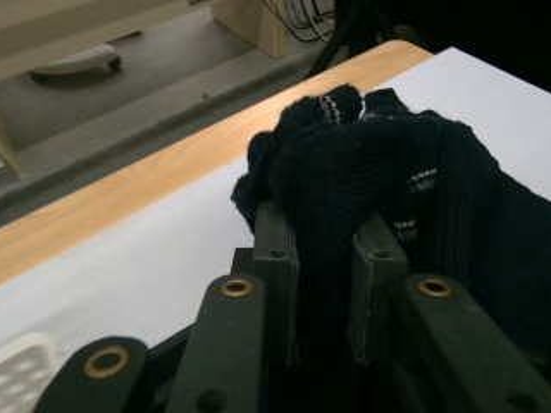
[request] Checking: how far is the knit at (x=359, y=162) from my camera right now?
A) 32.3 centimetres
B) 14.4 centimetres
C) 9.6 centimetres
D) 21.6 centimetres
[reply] C
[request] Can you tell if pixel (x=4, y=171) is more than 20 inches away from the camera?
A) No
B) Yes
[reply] B
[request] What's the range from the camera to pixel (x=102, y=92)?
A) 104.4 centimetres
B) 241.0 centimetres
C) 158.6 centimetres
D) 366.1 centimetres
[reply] C
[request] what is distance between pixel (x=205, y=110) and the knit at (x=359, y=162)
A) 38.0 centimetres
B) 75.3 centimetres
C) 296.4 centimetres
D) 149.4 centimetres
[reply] D
